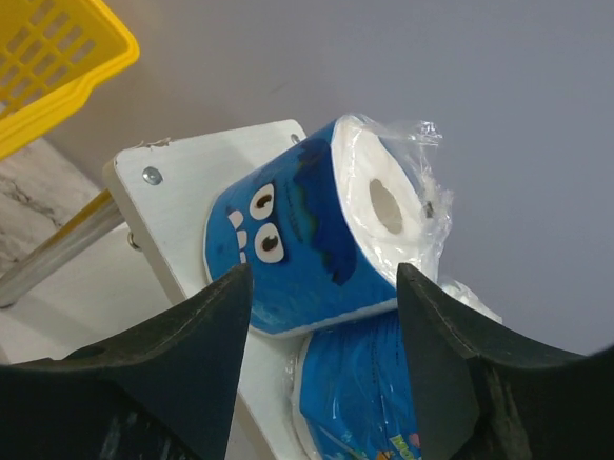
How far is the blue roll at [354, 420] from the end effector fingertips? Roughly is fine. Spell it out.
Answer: thirteen centimetres
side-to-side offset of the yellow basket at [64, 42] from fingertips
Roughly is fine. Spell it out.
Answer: left twenty-seven centimetres
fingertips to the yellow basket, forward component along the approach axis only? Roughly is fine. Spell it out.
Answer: thirty-three centimetres
